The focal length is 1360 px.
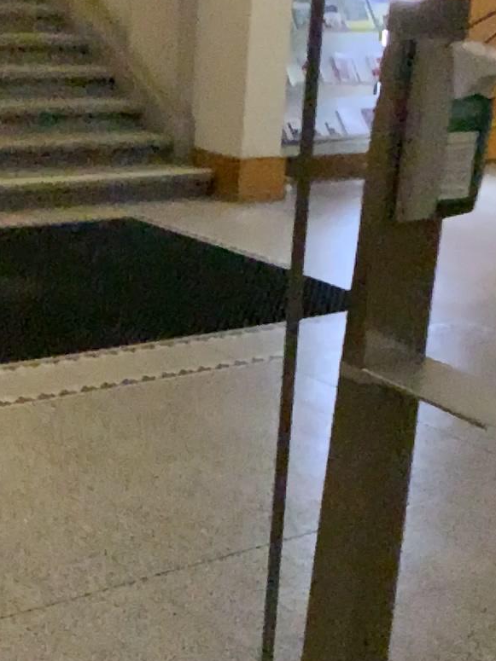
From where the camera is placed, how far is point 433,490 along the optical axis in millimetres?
3708

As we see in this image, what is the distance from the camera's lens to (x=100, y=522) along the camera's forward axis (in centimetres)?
339

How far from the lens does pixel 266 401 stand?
436cm

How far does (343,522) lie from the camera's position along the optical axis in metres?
2.06

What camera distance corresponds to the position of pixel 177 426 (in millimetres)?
4095

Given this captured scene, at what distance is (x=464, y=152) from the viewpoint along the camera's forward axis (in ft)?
6.09

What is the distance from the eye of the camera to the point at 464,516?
356 cm
